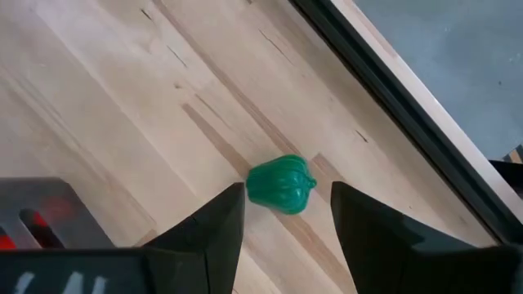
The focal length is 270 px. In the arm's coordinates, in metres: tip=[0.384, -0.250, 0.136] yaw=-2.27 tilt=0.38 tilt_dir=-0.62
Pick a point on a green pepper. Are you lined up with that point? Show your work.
Green pepper: at (280, 180)
Where the gripper would land: (284, 174)
Offset right in the image ~ -0.003 m
Offset up in the image ~ -0.005 m
Image right, in the arm's axes = (cos(yaw), sin(yaw)) = (cos(-2.27), sin(-2.27)) = (-0.644, -0.765)
Image up, in the arm's axes = (-sin(yaw), cos(yaw)) = (0.765, -0.644)
Move = offset right * image right + offset up * image up = -0.003 * (-0.644, -0.765) + (-0.005) * (0.765, -0.644) = (-0.002, 0.006) m
Goal = tip + move = (0.384, -0.250) + (-0.002, 0.006) = (0.382, -0.244) m
Length of the move = sqrt((-0.002)**2 + 0.006**2) = 0.006 m
Lined up (within 0.02 m)? 0.006 < 0.02, so yes
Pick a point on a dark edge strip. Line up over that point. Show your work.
Dark edge strip: at (358, 57)
Where the gripper would land: (284, 174)
Offset right in the image ~ 0.065 m
Offset up in the image ~ 0.100 m
Image right, in the arm's axes = (cos(yaw), sin(yaw)) = (cos(-2.27), sin(-2.27)) = (-0.644, -0.765)
Image up, in the arm's axes = (-sin(yaw), cos(yaw)) = (0.765, -0.644)
Move = offset right * image right + offset up * image up = 0.065 * (-0.644, -0.765) + 0.100 * (0.765, -0.644) = (0.035, -0.114) m
Goal = tip + move = (0.384, -0.250) + (0.035, -0.114) = (0.419, -0.364) m
Length of the move = sqrt(0.035**2 + (-0.114)**2) = 0.119 m
Lined up before the move (within 0.02 m)? 0.119 >= 0.02, so no
